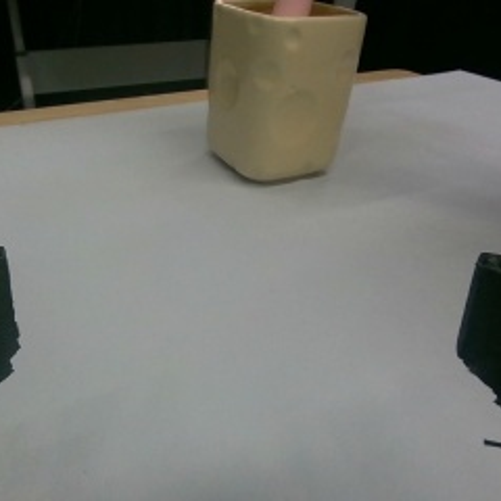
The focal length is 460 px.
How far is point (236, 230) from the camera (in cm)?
28.0
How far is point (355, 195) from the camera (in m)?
0.325
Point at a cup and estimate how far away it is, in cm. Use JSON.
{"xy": [284, 59], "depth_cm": 27.4}
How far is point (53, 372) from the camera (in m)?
0.188
